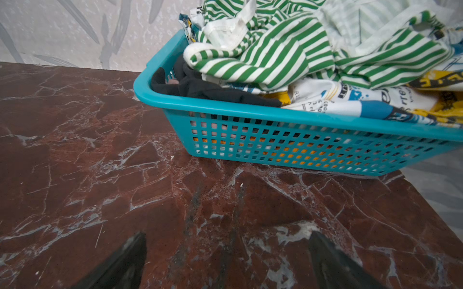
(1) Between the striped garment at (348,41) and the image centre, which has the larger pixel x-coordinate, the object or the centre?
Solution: the object
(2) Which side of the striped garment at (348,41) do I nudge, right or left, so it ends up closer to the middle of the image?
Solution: right
